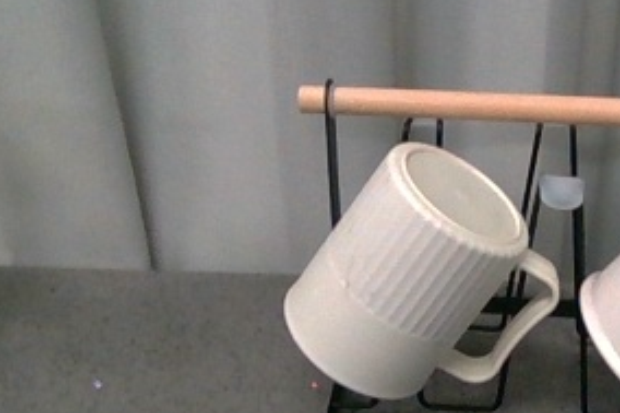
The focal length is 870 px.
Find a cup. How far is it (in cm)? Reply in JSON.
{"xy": [428, 241], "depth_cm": 36.3}
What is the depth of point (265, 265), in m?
0.600
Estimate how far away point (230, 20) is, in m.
0.503
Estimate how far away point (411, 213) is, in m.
0.362
